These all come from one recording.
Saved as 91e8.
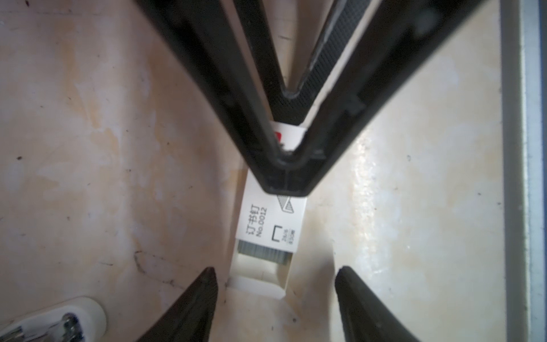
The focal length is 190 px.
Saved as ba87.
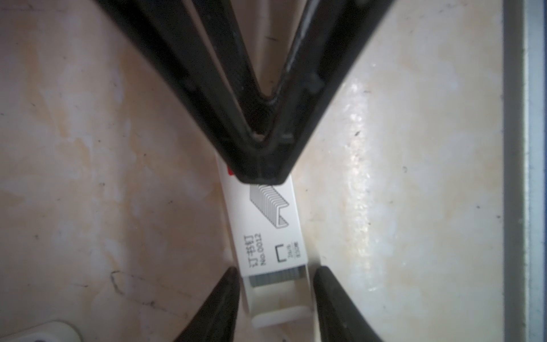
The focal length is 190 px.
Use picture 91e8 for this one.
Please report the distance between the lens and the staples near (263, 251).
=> 95 millimetres
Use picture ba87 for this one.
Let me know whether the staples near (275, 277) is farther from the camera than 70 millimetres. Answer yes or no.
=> yes
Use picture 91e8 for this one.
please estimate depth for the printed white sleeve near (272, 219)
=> 90 millimetres
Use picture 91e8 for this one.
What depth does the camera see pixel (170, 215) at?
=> 109 millimetres
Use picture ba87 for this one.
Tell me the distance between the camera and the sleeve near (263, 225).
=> 83 millimetres
